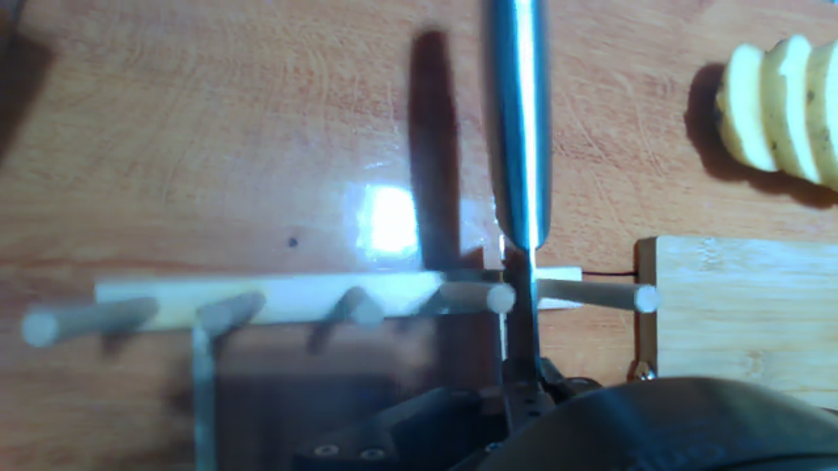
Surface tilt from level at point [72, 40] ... 0 degrees
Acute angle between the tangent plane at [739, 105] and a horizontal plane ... 4 degrees
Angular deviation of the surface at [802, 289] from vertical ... 90 degrees
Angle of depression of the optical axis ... 81 degrees
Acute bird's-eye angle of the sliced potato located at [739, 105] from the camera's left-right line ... 83 degrees
